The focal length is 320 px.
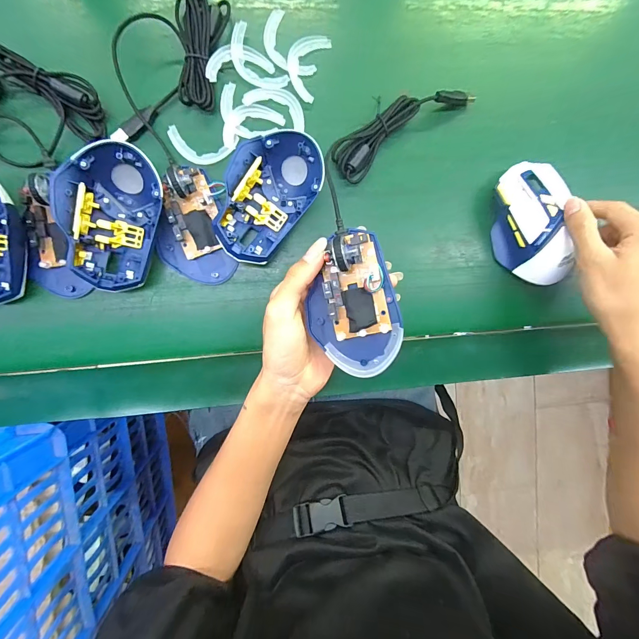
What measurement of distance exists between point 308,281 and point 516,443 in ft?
4.238

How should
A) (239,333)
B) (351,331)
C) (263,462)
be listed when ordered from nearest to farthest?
(351,331) < (263,462) < (239,333)

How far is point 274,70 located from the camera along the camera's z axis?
30.8 centimetres

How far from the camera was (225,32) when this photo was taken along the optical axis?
296mm

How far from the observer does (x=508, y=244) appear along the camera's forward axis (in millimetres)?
330

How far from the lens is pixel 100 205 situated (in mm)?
283

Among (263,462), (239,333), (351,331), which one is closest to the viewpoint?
(351,331)

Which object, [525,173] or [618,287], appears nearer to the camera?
[618,287]

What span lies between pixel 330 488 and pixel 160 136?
39.3cm

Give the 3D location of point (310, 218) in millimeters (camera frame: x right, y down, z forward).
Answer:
(-9, -101, 323)

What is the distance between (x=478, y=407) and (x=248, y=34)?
120.1 cm

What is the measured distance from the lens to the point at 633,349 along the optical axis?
0.263 meters

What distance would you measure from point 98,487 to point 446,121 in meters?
0.571

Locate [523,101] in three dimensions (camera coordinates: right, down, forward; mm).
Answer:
(209, -223, 331)

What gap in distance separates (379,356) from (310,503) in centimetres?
19.1

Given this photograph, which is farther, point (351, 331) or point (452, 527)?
point (452, 527)

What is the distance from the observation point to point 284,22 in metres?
0.307

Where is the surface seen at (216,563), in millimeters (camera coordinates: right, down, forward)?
(-96, 227, 299)

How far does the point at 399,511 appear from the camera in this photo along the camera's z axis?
34.4 centimetres

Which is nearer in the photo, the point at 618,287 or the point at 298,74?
the point at 618,287

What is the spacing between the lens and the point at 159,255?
31.1 centimetres

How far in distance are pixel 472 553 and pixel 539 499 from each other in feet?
3.707

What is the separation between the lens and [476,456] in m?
1.160
